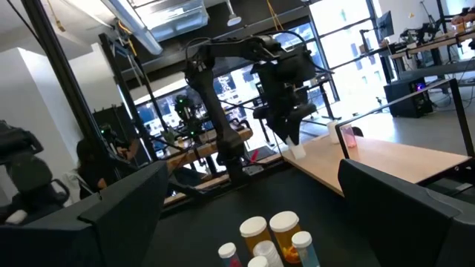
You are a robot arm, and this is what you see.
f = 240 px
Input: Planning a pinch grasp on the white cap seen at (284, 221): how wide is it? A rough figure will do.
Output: Approx. 0.04 meters.
